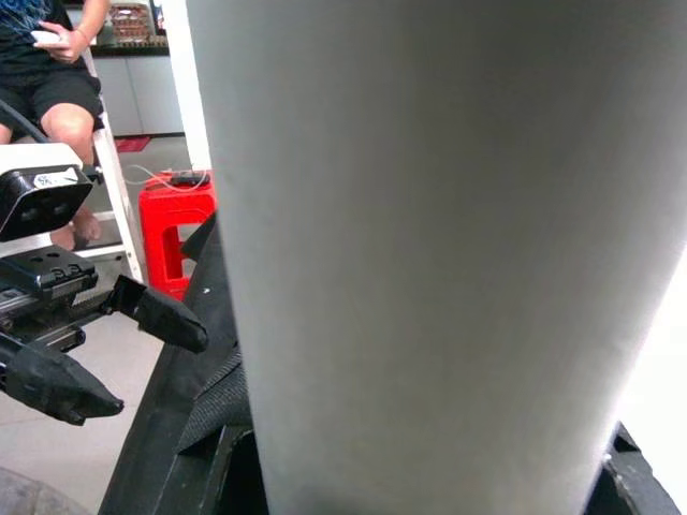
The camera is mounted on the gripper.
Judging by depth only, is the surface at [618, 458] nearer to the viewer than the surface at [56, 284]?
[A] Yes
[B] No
[A]

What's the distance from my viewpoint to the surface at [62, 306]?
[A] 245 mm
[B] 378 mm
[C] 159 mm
[A]

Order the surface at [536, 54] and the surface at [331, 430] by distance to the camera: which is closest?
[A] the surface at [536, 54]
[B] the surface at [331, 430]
[A]

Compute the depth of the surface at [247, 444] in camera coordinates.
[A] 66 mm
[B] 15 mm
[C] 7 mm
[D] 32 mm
[A]

